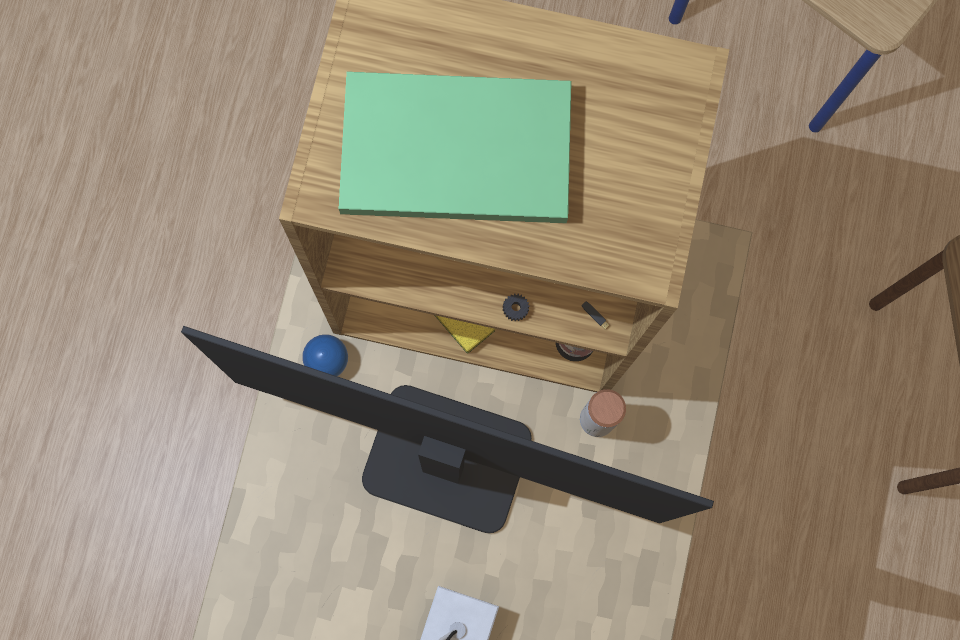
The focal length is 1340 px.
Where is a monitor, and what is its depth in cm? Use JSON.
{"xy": [446, 446], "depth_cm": 169.9}
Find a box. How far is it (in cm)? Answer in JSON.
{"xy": [456, 147], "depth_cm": 137.4}
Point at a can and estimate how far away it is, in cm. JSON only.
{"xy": [602, 413], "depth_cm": 185.8}
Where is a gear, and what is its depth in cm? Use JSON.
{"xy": [513, 313], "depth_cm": 167.2}
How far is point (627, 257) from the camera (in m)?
1.379
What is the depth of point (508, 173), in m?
1.370
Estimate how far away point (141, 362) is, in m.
2.733
